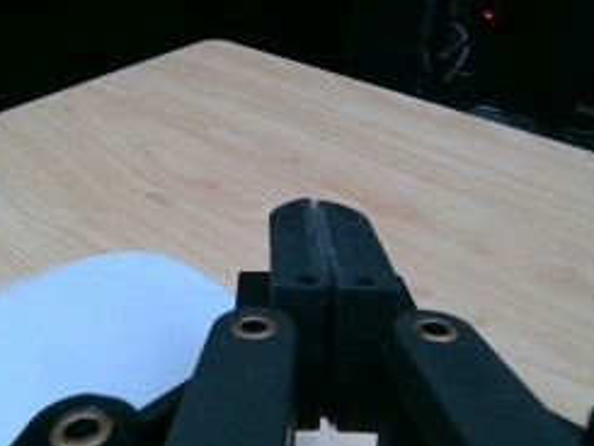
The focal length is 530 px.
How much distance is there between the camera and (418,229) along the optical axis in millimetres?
371

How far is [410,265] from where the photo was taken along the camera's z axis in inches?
13.40

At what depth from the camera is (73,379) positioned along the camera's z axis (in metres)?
0.262

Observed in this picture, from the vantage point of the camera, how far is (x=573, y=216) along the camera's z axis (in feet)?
1.268

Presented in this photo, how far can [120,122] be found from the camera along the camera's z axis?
19.05 inches

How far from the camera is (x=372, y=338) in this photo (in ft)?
0.265

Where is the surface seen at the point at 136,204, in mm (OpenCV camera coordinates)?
(-118, -13, 385)

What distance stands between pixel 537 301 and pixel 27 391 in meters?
0.286

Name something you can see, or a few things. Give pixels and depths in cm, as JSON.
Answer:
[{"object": "lid", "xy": [25, 384], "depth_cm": 25.7}]

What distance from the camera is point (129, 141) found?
0.457 metres

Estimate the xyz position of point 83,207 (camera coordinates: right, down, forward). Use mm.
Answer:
(-157, -12, 379)

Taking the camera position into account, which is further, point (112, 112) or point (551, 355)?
point (112, 112)

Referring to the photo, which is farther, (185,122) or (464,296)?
(185,122)

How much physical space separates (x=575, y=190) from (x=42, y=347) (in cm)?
38.9

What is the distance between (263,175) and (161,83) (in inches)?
8.30

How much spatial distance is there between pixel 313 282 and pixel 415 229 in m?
0.297

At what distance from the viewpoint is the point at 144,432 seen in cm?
6.0

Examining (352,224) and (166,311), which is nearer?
(352,224)
